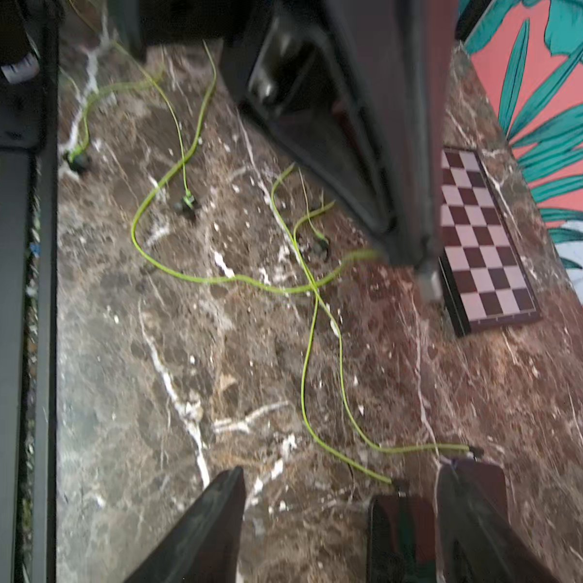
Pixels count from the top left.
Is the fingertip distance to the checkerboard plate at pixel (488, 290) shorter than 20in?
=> yes
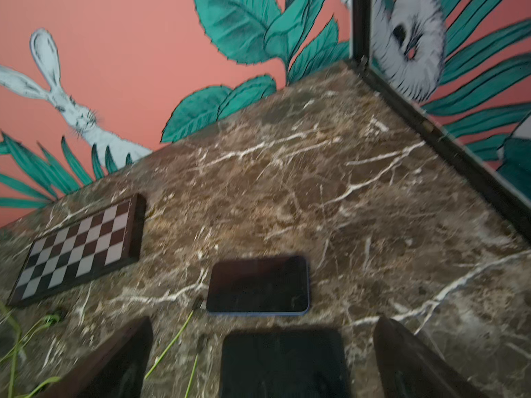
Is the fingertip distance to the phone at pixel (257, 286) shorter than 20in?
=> yes
